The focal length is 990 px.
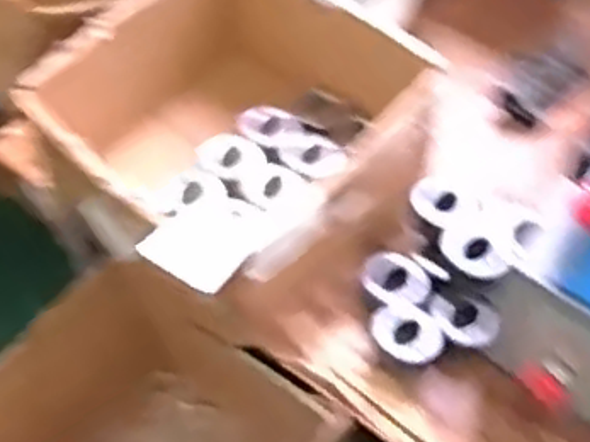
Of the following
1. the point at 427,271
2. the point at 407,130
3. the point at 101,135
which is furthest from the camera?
the point at 101,135

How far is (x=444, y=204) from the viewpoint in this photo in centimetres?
103.6

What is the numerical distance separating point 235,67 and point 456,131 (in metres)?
0.276

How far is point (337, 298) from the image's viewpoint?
3.369 ft

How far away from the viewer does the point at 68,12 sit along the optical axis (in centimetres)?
125.5

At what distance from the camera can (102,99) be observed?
3.722ft

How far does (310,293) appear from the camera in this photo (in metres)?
1.024

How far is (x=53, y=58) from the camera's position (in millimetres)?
1012

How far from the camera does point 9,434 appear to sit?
1032 millimetres

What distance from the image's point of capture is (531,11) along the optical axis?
1237 mm

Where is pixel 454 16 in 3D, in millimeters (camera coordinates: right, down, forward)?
(206, -263, 1270)

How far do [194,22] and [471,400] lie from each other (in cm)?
50.9

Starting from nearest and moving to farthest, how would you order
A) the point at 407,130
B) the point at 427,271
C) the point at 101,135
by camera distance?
1. the point at 407,130
2. the point at 427,271
3. the point at 101,135

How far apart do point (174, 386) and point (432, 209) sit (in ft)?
1.405

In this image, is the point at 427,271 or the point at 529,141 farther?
the point at 529,141

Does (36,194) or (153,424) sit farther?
(153,424)

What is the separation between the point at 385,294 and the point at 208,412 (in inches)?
14.07

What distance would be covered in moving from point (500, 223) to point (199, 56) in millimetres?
392

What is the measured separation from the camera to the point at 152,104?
1.169 metres

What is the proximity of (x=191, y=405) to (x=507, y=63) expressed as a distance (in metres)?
0.580

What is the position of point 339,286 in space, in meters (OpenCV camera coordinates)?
(0.046, 0.068, 1.033)

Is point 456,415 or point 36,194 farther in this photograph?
point 36,194

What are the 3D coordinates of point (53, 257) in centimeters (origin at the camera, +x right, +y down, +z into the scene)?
(-47.1, 7.1, 194.3)
